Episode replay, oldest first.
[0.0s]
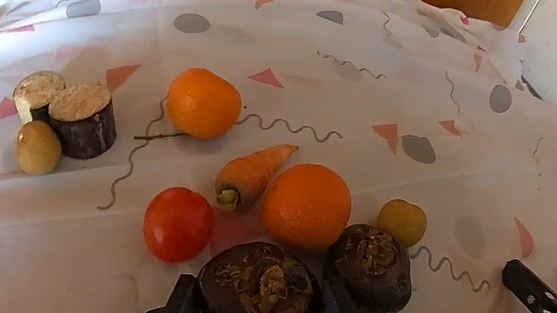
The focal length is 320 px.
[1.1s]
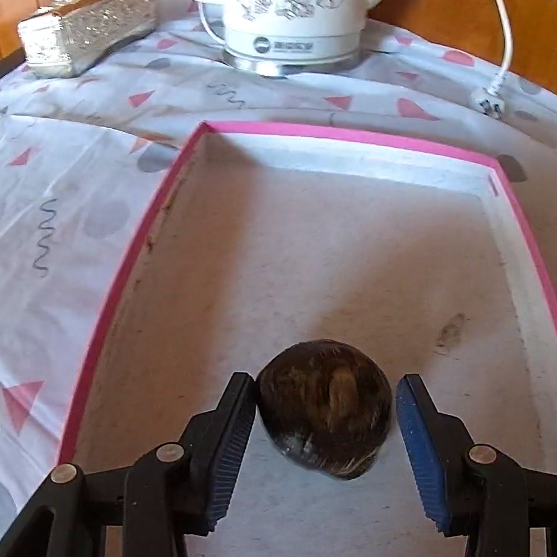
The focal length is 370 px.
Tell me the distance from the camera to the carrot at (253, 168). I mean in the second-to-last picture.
approx. 146 millimeters

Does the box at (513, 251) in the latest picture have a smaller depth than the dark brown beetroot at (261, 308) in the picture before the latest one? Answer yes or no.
no

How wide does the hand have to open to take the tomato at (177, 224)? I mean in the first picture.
approx. 28 millimeters

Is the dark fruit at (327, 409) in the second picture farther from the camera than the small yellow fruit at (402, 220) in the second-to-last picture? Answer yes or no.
no

